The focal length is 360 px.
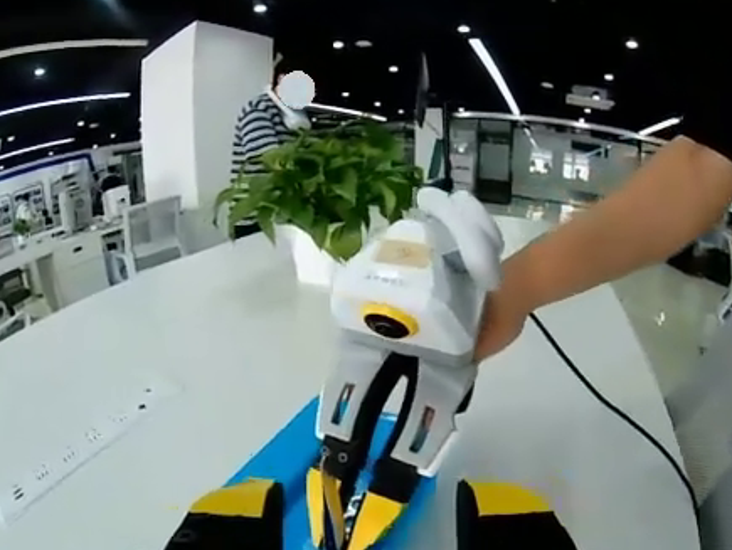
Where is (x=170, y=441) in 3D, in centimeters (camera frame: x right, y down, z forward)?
(-20.0, 16.2, 29.2)

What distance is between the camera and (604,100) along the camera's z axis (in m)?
4.200

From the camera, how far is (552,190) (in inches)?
207.36

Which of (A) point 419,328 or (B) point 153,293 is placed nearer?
(A) point 419,328

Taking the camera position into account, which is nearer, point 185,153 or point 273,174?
point 273,174

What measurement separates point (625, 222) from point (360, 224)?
0.473 m

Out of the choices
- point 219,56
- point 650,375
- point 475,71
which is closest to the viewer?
point 650,375

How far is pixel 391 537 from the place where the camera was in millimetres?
166

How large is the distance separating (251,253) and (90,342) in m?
0.575

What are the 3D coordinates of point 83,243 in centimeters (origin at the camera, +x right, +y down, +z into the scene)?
(-192.4, -29.5, 186.4)

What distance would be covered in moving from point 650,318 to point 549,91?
4213 millimetres

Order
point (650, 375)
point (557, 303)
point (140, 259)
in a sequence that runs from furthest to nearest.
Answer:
1. point (140, 259)
2. point (557, 303)
3. point (650, 375)

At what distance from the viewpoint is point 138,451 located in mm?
273

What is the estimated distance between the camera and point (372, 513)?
155 mm

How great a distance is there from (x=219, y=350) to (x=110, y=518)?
0.982 feet

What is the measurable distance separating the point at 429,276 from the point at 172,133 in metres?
3.504

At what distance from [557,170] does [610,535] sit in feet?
20.135

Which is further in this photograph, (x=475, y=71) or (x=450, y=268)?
(x=475, y=71)

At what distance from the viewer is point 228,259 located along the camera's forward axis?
3.147 ft

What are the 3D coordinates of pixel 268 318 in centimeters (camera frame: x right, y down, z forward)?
(-16.4, 7.1, 57.7)

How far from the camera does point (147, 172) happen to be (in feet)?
10.161

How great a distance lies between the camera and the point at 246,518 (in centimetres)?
7.0

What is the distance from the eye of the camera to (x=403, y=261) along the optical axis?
15.5cm
